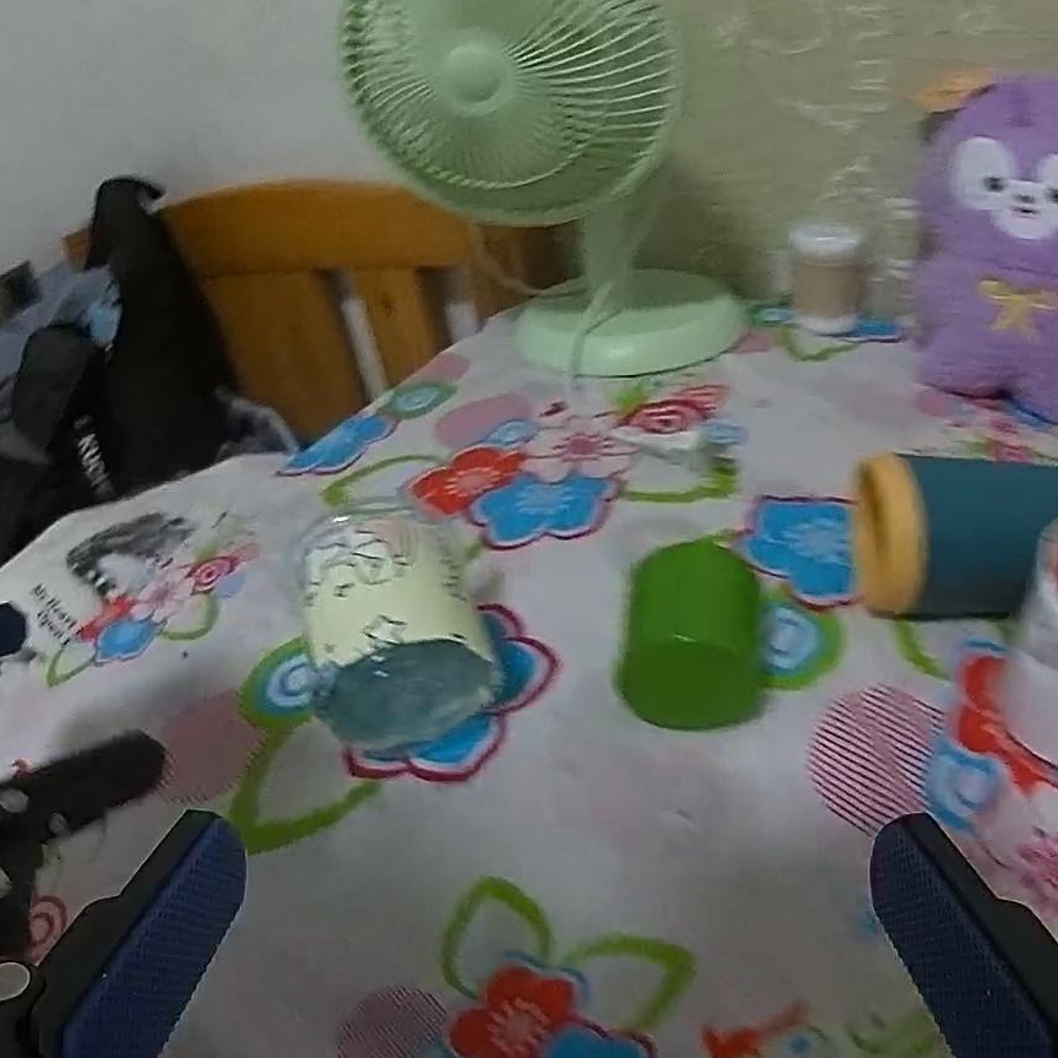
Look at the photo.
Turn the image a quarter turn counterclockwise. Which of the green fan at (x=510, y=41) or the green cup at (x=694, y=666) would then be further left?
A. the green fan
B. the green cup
A
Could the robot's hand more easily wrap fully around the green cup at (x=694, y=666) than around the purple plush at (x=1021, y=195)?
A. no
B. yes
B
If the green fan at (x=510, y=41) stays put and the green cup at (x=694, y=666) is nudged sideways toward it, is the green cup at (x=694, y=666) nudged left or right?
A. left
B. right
A
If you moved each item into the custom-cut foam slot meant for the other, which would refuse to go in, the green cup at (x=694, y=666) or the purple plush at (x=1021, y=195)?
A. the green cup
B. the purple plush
B
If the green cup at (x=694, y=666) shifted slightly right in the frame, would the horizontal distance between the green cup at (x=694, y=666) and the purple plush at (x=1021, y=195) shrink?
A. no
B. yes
B
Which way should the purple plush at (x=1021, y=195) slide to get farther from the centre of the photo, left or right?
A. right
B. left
A
